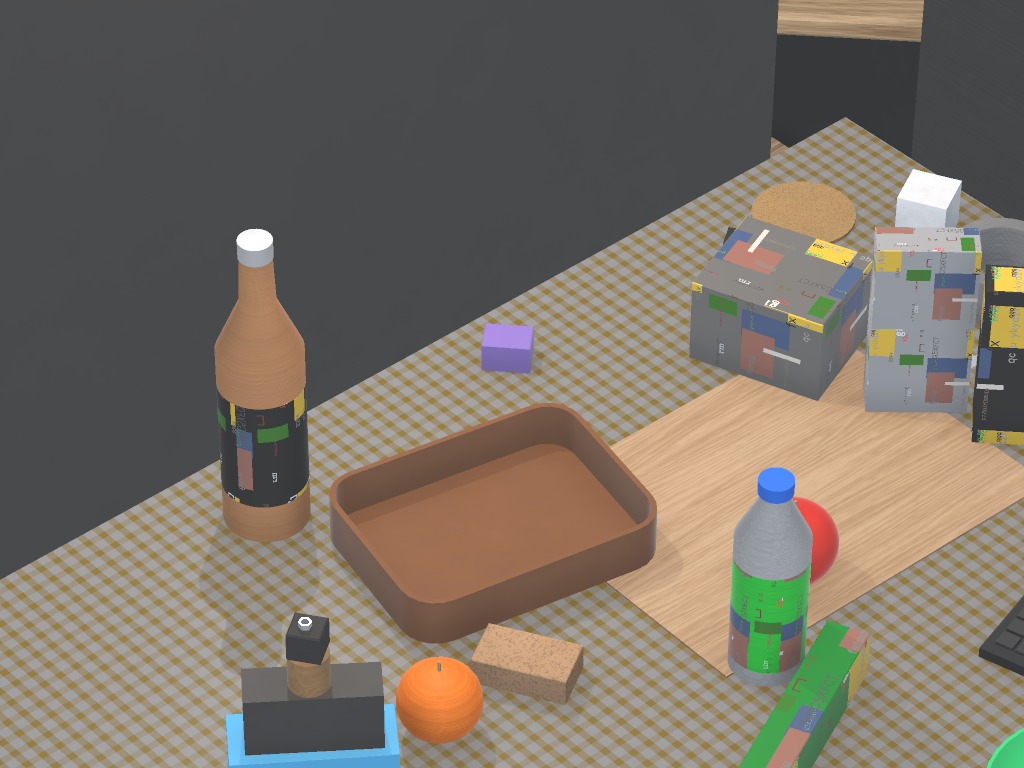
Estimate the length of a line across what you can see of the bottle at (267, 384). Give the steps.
Actual size ≈ 7.5 cm
Opposite edges: (216, 387), (305, 383)
Size in the image = sqrt((305 - 216)^2 + (387 - 383)^2) = 89 px
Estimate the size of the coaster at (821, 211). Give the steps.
Actual size ≈ 9.5 cm
Opposite edges: (762, 192), (854, 222)
Size in the image = sqrt((854 - 762)^2 + (222 - 192)^2) = 97 px
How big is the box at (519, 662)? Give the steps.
Actual size ≈ 8.8 cm
Opposite edges: (475, 652), (578, 676)
Size in the image = sqrt((578 - 475)^2 + (676 - 652)^2) = 106 px
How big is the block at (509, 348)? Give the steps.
Actual size ≈ 4.7 cm
Opposite edges: (481, 346), (533, 350)
Size in the image = sqrt((533 - 481)^2 + (350 - 346)^2) = 52 px
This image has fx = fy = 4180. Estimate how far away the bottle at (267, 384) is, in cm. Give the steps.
Depth = focal length * actual size / size in the image = 4180 * 7.5 / 89 = 352.2 cm
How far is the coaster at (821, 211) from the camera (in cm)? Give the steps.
Depth = focal length * actual size / size in the image = 4180 * 9.5 / 97 = 409.4 cm
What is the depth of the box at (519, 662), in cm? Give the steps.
Depth = focal length * actual size / size in the image = 4180 * 8.8 / 106 = 347.0 cm
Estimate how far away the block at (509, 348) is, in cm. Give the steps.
Depth = focal length * actual size / size in the image = 4180 * 4.7 / 52 = 377.8 cm
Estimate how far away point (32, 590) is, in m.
3.562
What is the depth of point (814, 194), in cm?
398.7
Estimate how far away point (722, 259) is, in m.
3.770
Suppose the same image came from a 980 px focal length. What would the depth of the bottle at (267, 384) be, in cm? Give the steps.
Depth = focal length * actual size / size in the image = 980 * 7.5 / 89 = 82.6 cm
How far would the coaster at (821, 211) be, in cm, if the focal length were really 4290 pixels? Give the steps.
Depth = focal length * actual size / size in the image = 4290 * 9.5 / 97 = 420.2 cm
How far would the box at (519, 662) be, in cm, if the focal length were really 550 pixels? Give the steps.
Depth = focal length * actual size / size in the image = 550 * 8.8 / 106 = 45.7 cm
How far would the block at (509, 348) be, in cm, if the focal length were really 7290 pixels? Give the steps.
Depth = focal length * actual size / size in the image = 7290 * 4.7 / 52 = 658.9 cm
